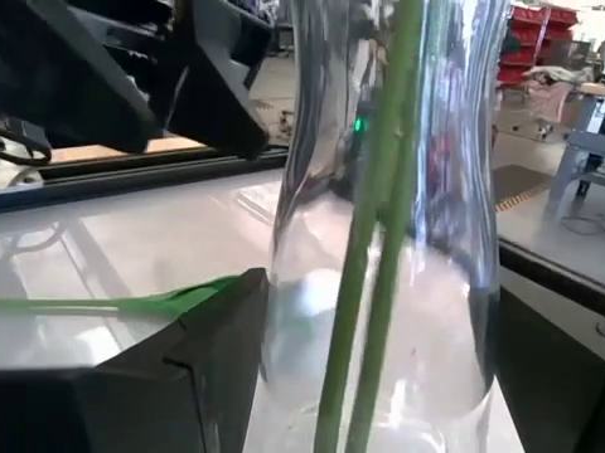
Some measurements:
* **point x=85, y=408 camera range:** 0.04 metres.
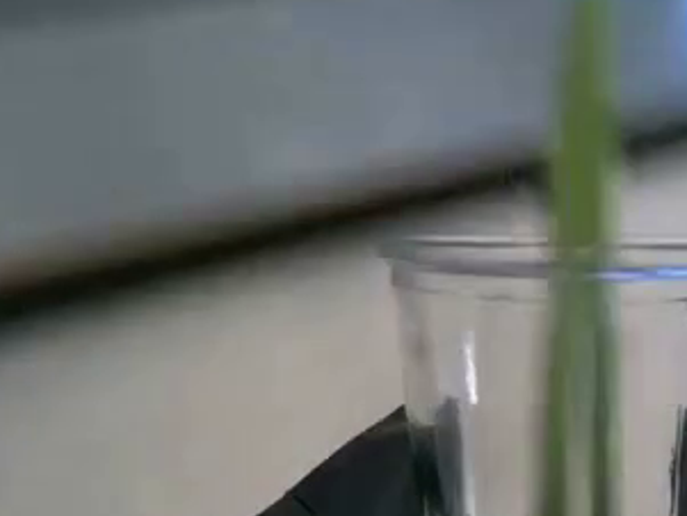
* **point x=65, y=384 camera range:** 0.30 metres.
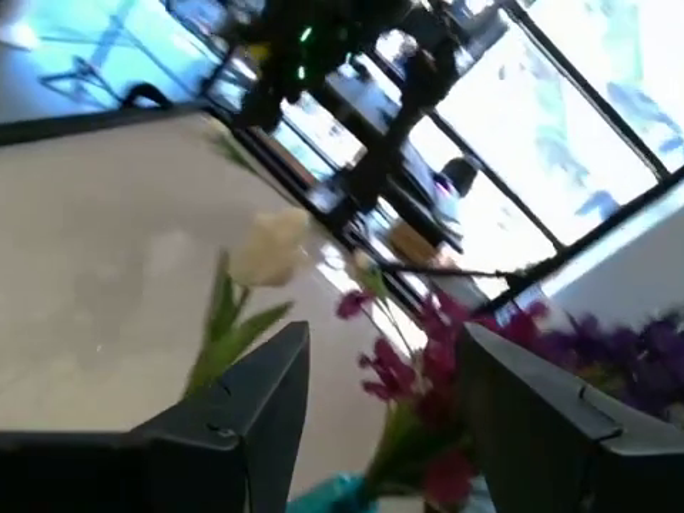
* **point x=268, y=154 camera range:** 1.01 metres.
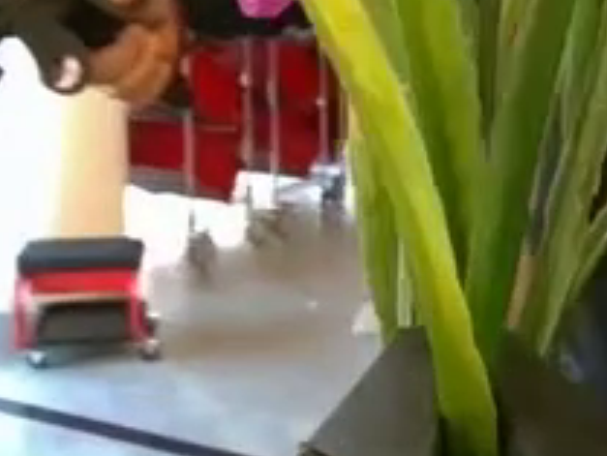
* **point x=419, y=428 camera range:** 0.08 metres.
